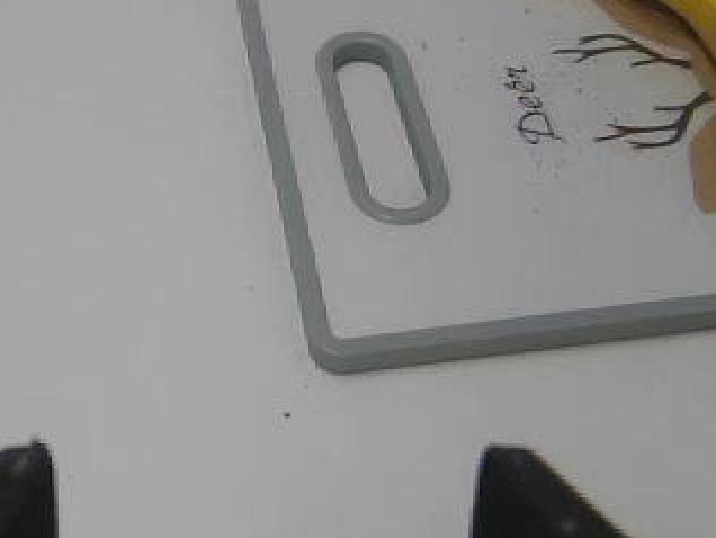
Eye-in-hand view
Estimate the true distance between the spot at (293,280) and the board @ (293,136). about 7.1 cm
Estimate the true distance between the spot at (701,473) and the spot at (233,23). about 27.8 cm
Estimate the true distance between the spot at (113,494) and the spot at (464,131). about 20.7 cm
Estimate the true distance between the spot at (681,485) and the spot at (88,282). about 22.0 cm
